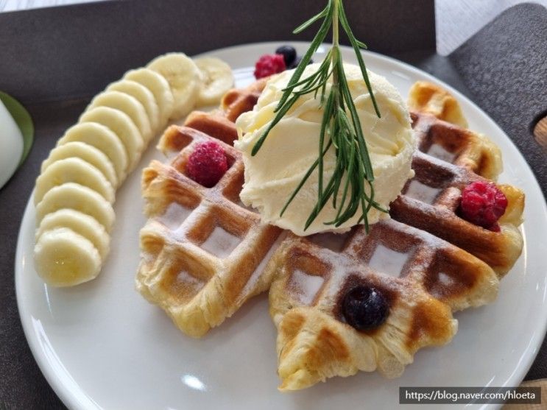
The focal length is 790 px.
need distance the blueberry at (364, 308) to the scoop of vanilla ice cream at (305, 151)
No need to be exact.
2 inches
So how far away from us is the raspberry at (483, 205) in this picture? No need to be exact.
12 inches
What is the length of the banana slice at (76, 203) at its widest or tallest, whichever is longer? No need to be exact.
1 inch
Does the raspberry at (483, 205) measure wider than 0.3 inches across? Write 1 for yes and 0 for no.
1
